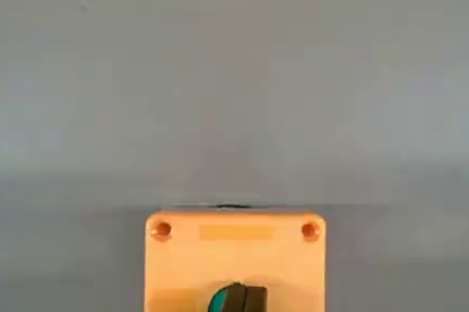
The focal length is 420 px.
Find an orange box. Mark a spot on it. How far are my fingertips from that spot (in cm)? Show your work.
Where the fingertips would meet: pixel (248, 309), depth ~ 15.6 cm
Orange box: pixel (177, 282), depth ~ 17.3 cm
Ahead = object depth - fingertip depth = 17.3 - 15.6 = 1.7 cm
Right of the fingertips ~ -3.0 cm
Down from the fingertips ~ -0.6 cm
Straight-line distance = sqrt(ahead**2 + right**2 + down**2) = sqrt(1.7**2 + (-3.0)**2 + (-0.6)**2) = 3.5 cm
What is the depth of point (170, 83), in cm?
23.3
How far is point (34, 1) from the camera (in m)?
0.227
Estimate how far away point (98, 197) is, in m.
0.232
